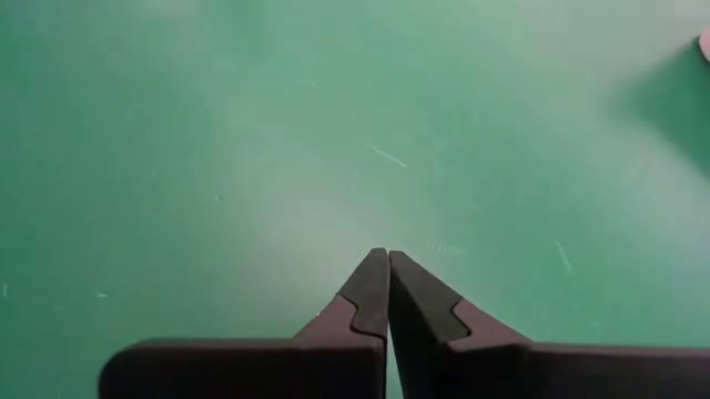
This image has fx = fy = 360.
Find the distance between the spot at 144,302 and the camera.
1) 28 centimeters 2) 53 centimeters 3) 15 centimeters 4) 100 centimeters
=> 3) 15 centimeters
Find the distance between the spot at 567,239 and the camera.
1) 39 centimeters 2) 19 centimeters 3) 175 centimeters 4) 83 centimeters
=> 2) 19 centimeters
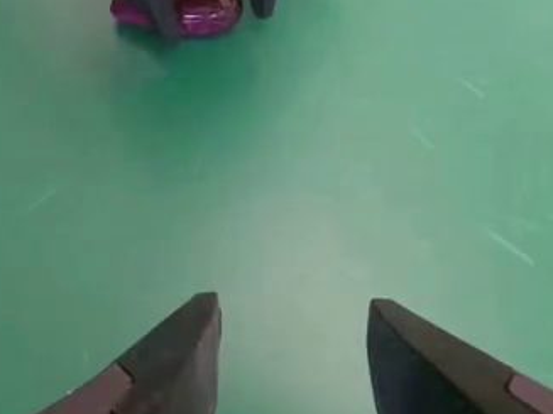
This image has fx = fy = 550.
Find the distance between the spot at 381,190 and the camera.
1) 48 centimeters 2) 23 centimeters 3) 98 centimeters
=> 2) 23 centimeters
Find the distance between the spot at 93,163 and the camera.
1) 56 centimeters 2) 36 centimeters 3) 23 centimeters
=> 3) 23 centimeters
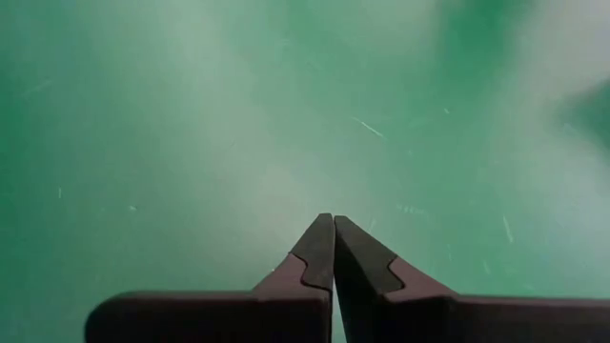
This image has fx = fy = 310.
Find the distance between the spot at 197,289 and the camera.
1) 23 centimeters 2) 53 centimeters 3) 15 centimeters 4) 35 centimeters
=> 3) 15 centimeters
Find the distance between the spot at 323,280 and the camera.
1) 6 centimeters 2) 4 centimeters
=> 1) 6 centimeters
